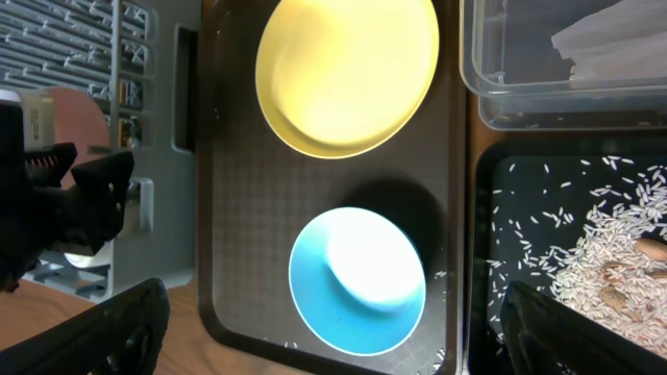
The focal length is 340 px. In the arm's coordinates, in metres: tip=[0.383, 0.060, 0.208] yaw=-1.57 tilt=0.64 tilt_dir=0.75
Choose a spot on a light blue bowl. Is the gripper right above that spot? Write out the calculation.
Light blue bowl: at (360, 313)
Where the gripper would land: (446, 232)
Error right in the picture ≈ -0.076 m
Error up in the picture ≈ -0.079 m
Picture right, in the arm's axes = (cos(yaw), sin(yaw)) = (cos(-1.57), sin(-1.57)) = (0.001, -1.000)
Picture up, in the arm's axes = (-sin(yaw), cos(yaw)) = (1.000, 0.001)
Move = error right × picture right + error up × picture up = -0.076 × (0.001, -1.000) + (-0.079) × (1.000, 0.001) = (-0.079, 0.076) m
New position = tip + move = (0.383, 0.060) + (-0.079, 0.076) = (0.304, 0.136) m
Distance to move = √((-0.079)² + 0.076²) = 0.110 m
Lined up (within 0.02 m)? 0.110 ≥ 0.02, so no
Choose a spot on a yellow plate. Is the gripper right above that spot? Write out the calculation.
Yellow plate: at (348, 52)
Where the gripper would land: (446, 232)
Error right in the picture ≈ -0.089 m
Error up in the picture ≈ 0.168 m
Picture right, in the arm's axes = (cos(yaw), sin(yaw)) = (cos(-1.57), sin(-1.57)) = (0.001, -1.000)
Picture up, in the arm's axes = (-sin(yaw), cos(yaw)) = (1.000, 0.001)
Move = error right × picture right + error up × picture up = -0.089 × (0.001, -1.000) + 0.168 × (1.000, 0.001) = (0.168, 0.089) m
New position = tip + move = (0.383, 0.060) + (0.168, 0.089) = (0.551, 0.149) m
Distance to move = √(0.168² + 0.089²) = 0.190 m
Lined up (within 0.02 m)? 0.190 ≥ 0.02, so no
